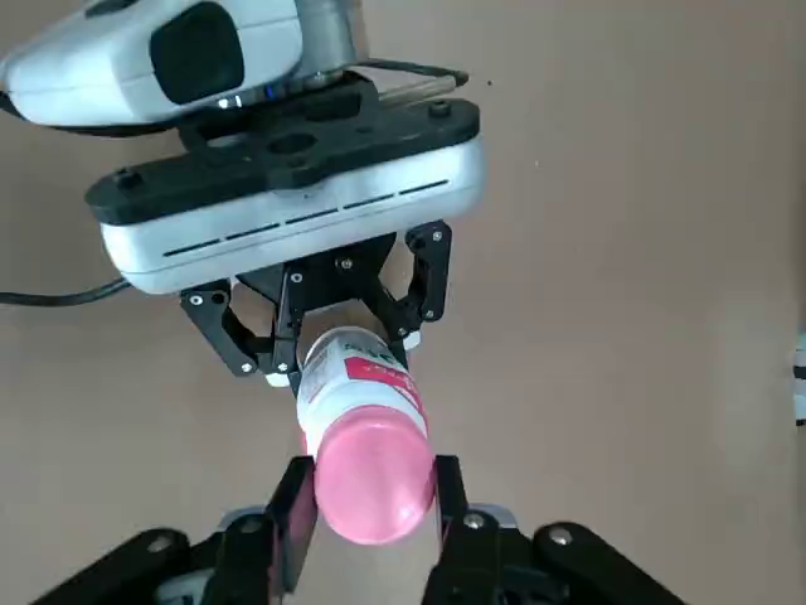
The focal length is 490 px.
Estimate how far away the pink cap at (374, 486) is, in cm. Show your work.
Real span: about 4.0 cm
Edge pixels: (374, 406), (374, 543)
Span in pixels = 543 - 406 = 137 px
Depth = focal length * real span / span in pixels = 490 * 4.0 / 137 = 14.3 cm
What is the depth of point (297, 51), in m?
0.132
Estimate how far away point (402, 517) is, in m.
0.144
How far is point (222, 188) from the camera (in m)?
0.109
